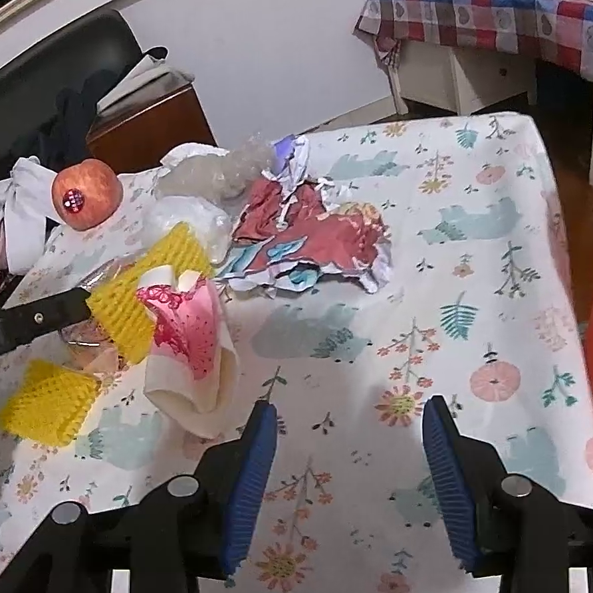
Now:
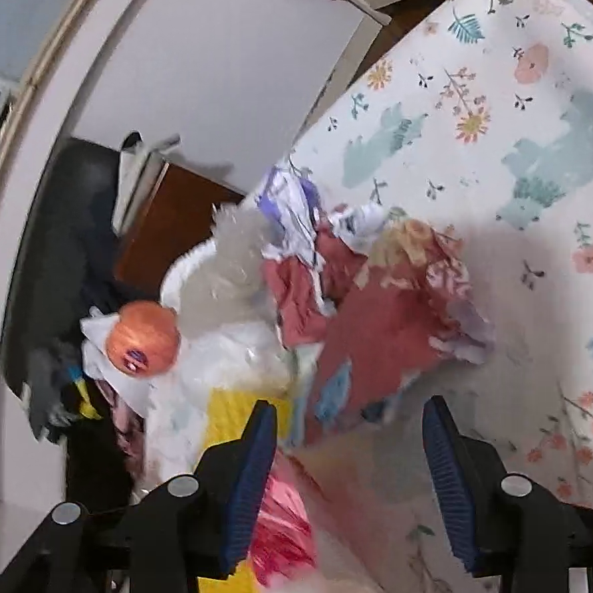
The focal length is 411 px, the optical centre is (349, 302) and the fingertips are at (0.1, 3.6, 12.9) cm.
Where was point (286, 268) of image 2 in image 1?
[269, 190]
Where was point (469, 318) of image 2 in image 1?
[378, 267]
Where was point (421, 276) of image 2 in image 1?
[364, 230]
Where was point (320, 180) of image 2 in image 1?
[312, 164]
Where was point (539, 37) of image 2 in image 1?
[504, 164]
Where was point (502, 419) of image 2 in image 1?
[370, 326]
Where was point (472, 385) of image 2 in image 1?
[359, 304]
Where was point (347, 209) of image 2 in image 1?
[331, 181]
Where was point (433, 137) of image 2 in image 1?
[404, 180]
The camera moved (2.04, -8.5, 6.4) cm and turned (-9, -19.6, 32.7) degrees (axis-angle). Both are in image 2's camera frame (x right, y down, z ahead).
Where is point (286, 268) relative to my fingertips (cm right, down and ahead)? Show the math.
In image 1: (269, 190)
Lens distortion: small
With the camera's turn undone = (269, 190) rotated by (9, 19.6, -32.7) degrees = (336, 149)
Shift in y = 149 - 268 = -119 px
Pixels from centre = 149 - 302 = -153 px
Depth = (focal length * move down - pixels from centre * move ahead) / shift = (411 * (-8.5) - (-153) * 6.4) / (-119) = (-3493.5 - (-979.2)) / (-119) = -2514.3 / (-119) = 21.1 cm
Right of the camera = (x - centre x) * depth / focal length = (286 - 349) * 21.1 / 411 = -3.2 cm
Down from the camera = (y - centre y) * depth / focal length = (268 - 302) * 21.1 / 411 = -1.7 cm
Offset = (right, down, depth) - fingertips = (-3.2, -1.7, 21.1) - (0.1, 3.6, 12.9) = (-3.3, -5.3, 8.2) cm
Between the fingers? no
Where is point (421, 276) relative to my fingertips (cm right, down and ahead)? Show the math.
In image 1: (364, 230)
Lens distortion: small
With the camera's turn undone = (364, 230) rotated by (9, 19.6, -32.7) degrees = (442, 120)
Shift in y = 120 - 276 = -156 px
Pixels from centre = 120 - 302 = -182 px
Depth = (focal length * move down - pixels from centre * move ahead) / shift = (411 * (-8.5) - (-182) * 6.4) / (-156) = (-3493.5 - (-1164.8)) / (-156) = -2328.7 / (-156) = 14.9 cm
Right of the camera = (x - centre x) * depth / focal length = (421 - 349) * 14.9 / 411 = 2.6 cm
Down from the camera = (y - centre y) * depth / focal length = (276 - 302) * 14.9 / 411 = -0.9 cm
Offset = (right, down, depth) - fingertips = (2.6, -0.9, 14.9) - (0.1, 3.6, 12.9) = (2.5, -4.5, 2.0) cm
Between the fingers? no
